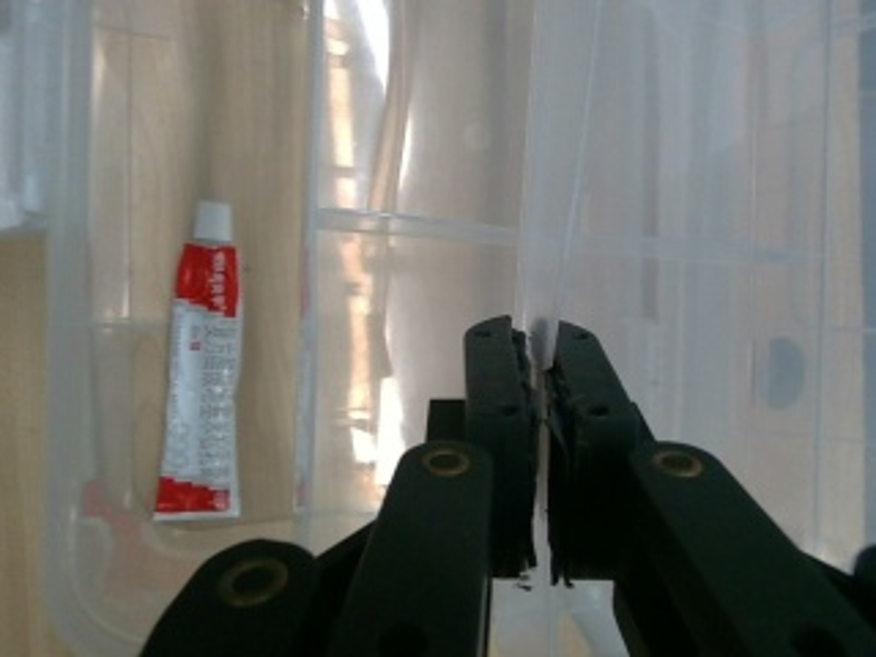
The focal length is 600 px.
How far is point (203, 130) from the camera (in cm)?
25.1
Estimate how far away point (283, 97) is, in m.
0.261
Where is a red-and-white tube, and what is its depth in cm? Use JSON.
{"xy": [201, 362], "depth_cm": 24.1}
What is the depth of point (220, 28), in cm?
25.4
